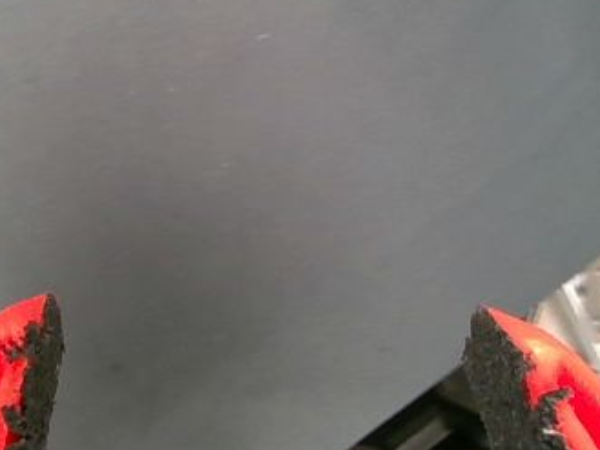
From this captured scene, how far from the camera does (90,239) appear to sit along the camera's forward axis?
243 mm

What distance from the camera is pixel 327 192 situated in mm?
276

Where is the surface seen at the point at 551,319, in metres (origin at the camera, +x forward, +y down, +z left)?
(1.245, 0.152, -0.406)

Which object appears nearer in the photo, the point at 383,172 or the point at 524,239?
the point at 383,172

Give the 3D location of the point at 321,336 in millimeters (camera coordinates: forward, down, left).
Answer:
(287, 43, -8)

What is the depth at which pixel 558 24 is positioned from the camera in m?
0.30

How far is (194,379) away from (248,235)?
2.27 inches

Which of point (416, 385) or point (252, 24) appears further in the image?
point (416, 385)

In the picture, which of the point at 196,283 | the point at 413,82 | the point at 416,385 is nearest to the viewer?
the point at 196,283

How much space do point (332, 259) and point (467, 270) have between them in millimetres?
62

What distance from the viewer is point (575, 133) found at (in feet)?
1.04

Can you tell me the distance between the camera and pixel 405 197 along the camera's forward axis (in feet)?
0.95

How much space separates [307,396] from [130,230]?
0.326ft

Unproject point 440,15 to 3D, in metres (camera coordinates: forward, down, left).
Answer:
(0.281, -0.082, -0.054)

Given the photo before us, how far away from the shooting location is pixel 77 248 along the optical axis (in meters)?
0.24

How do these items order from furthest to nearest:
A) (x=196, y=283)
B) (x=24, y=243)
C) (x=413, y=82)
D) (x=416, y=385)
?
(x=416, y=385)
(x=413, y=82)
(x=196, y=283)
(x=24, y=243)

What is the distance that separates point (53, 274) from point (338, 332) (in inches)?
4.50

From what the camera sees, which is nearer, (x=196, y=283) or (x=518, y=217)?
(x=196, y=283)

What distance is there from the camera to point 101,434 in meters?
0.26

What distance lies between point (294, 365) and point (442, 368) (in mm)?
67

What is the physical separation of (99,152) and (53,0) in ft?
0.17

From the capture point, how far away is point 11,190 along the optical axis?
0.23 metres

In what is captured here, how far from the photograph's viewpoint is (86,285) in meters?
0.24
